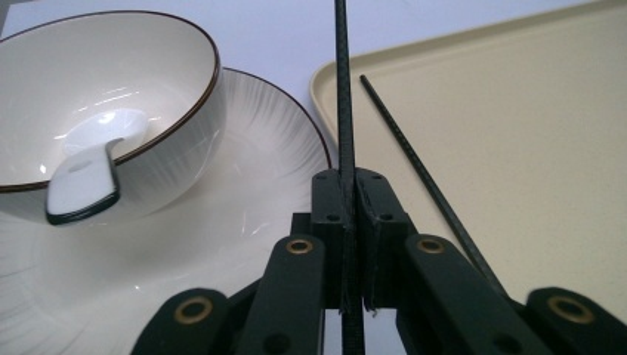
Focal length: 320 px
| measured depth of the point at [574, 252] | 16.4 centimetres. |
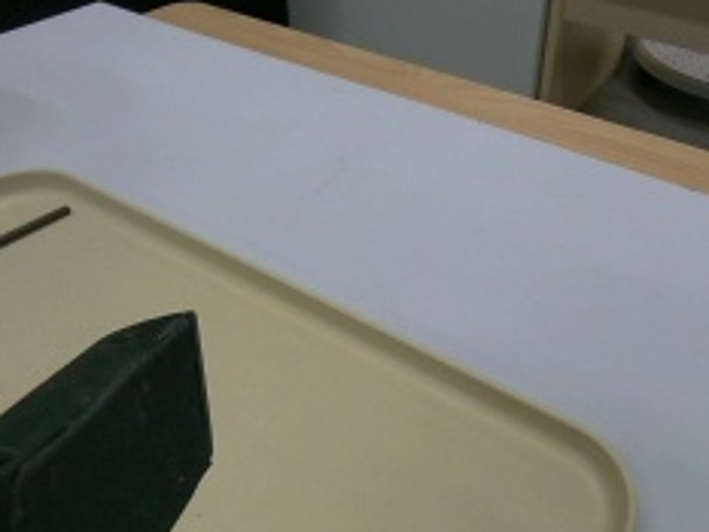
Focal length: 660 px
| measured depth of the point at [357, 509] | 23.5 centimetres. |
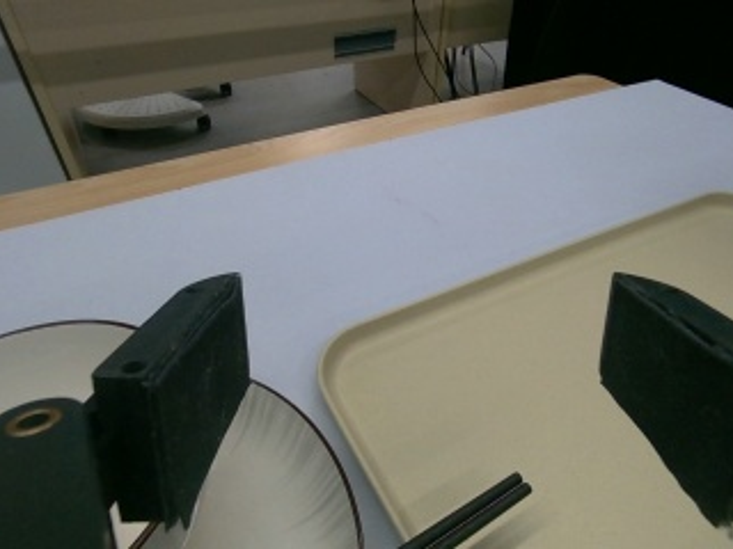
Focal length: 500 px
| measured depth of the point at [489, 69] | 200.8 centimetres. |
